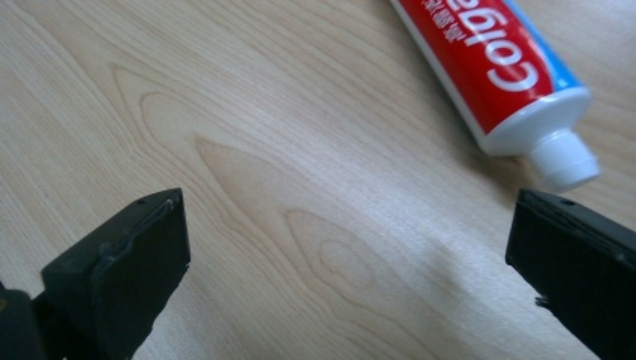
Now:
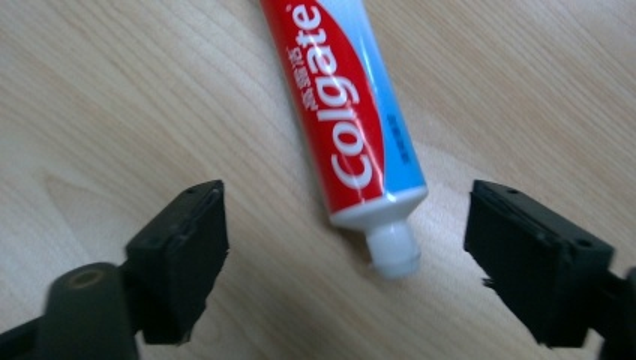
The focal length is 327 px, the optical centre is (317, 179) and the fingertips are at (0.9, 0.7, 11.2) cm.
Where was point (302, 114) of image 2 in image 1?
[440, 53]
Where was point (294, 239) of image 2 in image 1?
[438, 180]
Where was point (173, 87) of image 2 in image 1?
[306, 61]
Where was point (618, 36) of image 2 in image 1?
out of view
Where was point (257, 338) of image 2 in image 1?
[413, 282]
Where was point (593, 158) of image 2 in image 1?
out of view
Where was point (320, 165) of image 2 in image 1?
[463, 95]
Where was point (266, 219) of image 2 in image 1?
[406, 164]
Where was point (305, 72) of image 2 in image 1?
[446, 13]
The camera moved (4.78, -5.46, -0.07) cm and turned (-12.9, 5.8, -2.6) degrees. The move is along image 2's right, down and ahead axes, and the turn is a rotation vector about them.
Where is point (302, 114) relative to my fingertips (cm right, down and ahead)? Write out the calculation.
Match in image 1: (440, 53)
Lens distortion: small
With the camera's turn undone = (440, 53) rotated by (12.9, -5.8, 2.6) degrees = (423, -29)
Shift in y = -29 − 114 = -143 px
Pixels from centre = -29 − 179 = -208 px
Depth = (focal length × move down − pixels from centre × move ahead) / shift = (327 × (-5.46) − (-208) × (-0.07)) / (-143) = (-1785.42 − 14.56) / (-143) = -1799.98 / (-143) = 12.6 cm
Right of the camera = (x − centre x) × depth / focal length = (302 − 317) × 12.6 / 327 = -0.6 cm
Down from the camera = (y − centre y) × depth / focal length = (114 − 179) × 12.6 / 327 = -2.5 cm
Offset = (right, down, depth) − fingertips = (-0.6, -2.5, 12.6) − (0.9, 0.7, 11.2) = (-1.5, -3.2, 1.4) cm
If I closed now, would that point be between the fingertips? no
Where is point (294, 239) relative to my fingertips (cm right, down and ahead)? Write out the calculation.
Match in image 1: (438, 180)
Lens distortion: small
With the camera's turn undone = (438, 180) rotated by (12.9, -5.8, 2.6) degrees = (405, 111)
Shift in y = 111 − 239 = -128 px
Pixels from centre = 111 − 179 = -68 px
Depth = (focal length × move down − pixels from centre × move ahead) / shift = (327 × (-5.46) − (-68) × (-0.07)) / (-128) = (-1785.42 − 4.76) / (-128) = -1790.18 / (-128) = 14.0 cm
Right of the camera = (x − centre x) × depth / focal length = (294 − 317) × 14.0 / 327 = -1.0 cm
Down from the camera = (y − centre y) × depth / focal length = (239 − 179) × 14.0 / 327 = 2.6 cm
Offset = (right, down, depth) − fingertips = (-1.0, 2.6, 14.0) − (0.9, 0.7, 11.2) = (-1.9, 1.9, 2.8) cm
If I closed now, would that point be between the fingertips? no
